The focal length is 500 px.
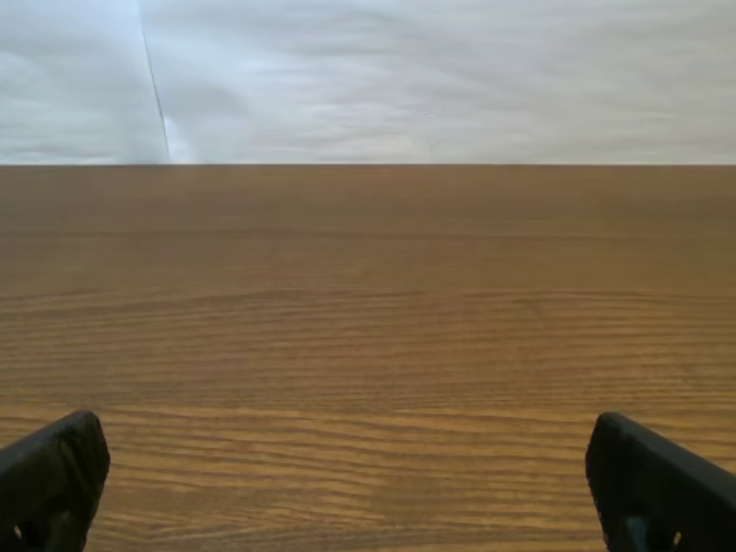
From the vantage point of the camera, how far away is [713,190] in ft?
1.846

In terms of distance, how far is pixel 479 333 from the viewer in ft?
1.197

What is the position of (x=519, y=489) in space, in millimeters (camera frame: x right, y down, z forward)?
(79, 112, 264)

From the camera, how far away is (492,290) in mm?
407

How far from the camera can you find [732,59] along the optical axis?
0.548 m

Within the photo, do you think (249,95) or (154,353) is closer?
(154,353)

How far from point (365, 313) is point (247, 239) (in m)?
0.153

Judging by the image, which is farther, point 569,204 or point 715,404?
point 569,204

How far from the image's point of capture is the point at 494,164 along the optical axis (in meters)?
0.614

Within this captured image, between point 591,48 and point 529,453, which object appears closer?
point 529,453

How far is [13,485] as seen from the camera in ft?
0.239

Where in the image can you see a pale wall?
[471,77]

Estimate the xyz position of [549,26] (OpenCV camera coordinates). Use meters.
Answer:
(0.186, -0.256, 0.525)

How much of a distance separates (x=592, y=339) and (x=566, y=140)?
12.50 inches

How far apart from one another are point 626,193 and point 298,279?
0.375 m

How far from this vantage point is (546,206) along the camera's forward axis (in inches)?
20.78

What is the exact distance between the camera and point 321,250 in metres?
0.452

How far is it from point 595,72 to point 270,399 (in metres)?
0.490
